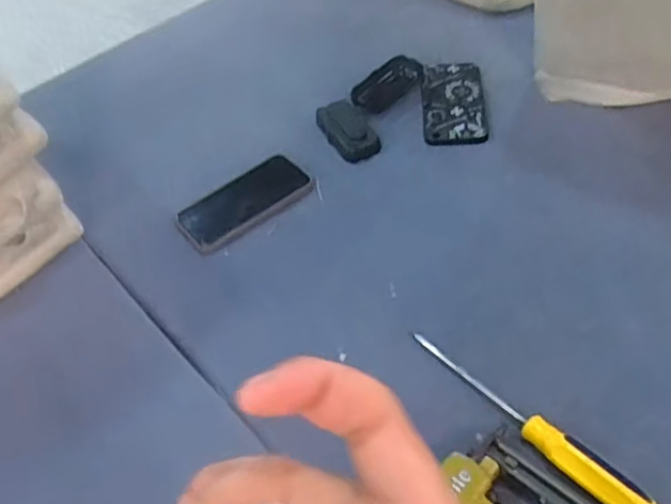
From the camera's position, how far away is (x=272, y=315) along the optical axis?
693mm

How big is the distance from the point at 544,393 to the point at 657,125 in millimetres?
428

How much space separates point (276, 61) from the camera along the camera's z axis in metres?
0.964

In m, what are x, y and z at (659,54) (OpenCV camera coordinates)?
(0.382, -0.232, 0.775)

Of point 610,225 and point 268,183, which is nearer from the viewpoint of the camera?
point 610,225

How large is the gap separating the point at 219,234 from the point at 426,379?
307mm

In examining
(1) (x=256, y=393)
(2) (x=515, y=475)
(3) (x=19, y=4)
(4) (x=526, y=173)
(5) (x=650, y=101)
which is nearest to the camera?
(1) (x=256, y=393)

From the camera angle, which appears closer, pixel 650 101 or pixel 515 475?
pixel 515 475

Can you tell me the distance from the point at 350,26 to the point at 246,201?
0.427 metres

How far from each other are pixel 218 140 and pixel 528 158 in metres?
0.394

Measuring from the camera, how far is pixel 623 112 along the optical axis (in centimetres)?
85.6

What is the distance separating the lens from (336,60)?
971 millimetres

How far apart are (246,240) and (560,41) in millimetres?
430

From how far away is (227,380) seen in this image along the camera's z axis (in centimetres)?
65.3

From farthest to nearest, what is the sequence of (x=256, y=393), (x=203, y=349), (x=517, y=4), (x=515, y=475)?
1. (x=517, y=4)
2. (x=203, y=349)
3. (x=515, y=475)
4. (x=256, y=393)

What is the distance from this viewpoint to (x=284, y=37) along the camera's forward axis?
1.033 metres

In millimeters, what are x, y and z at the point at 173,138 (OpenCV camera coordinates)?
(-212, -149, 862)

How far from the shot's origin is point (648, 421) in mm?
576

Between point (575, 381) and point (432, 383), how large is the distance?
13.0 cm

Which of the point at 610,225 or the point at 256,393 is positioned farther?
the point at 610,225

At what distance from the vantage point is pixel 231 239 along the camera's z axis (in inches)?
30.41

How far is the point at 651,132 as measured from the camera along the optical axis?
0.821m

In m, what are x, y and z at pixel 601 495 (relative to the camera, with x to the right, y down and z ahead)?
(0.209, 0.192, 0.517)
